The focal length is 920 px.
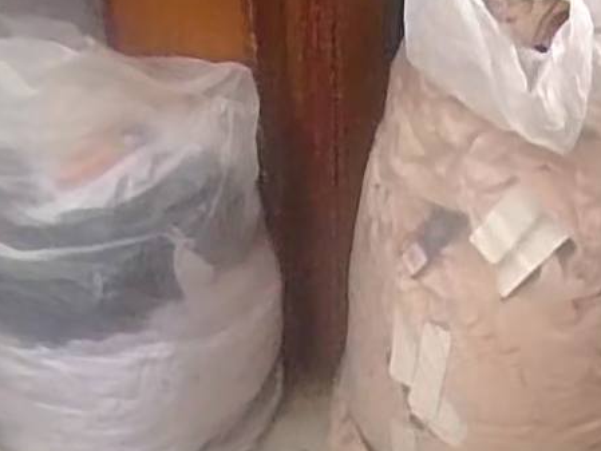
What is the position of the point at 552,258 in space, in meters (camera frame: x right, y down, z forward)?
(0.275, 0.037, 0.989)

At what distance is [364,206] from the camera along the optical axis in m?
1.226

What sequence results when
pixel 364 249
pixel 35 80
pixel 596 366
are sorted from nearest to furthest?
pixel 596 366 → pixel 35 80 → pixel 364 249

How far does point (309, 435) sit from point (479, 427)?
422 mm

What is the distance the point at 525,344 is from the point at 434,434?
7.73 inches

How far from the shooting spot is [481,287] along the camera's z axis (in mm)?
1058

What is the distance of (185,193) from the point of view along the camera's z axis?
45.40 inches

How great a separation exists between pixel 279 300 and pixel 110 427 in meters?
0.307

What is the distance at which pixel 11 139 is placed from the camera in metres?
1.138

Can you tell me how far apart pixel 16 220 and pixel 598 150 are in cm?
70.1

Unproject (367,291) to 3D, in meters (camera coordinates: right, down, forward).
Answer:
(0.091, 0.087, 1.230)

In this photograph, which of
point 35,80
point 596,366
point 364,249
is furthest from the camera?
point 364,249

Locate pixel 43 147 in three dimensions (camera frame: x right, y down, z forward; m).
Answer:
(-0.311, -0.095, 1.138)

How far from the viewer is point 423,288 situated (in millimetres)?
1140

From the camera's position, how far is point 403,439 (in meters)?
1.210

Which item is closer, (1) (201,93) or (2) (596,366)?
(2) (596,366)

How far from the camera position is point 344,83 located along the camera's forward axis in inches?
50.99

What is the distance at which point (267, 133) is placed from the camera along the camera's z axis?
1.324m

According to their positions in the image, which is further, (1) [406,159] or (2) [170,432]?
(2) [170,432]

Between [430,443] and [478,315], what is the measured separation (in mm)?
203

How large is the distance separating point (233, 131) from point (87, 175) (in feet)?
0.623

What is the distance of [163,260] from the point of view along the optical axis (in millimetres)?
1154
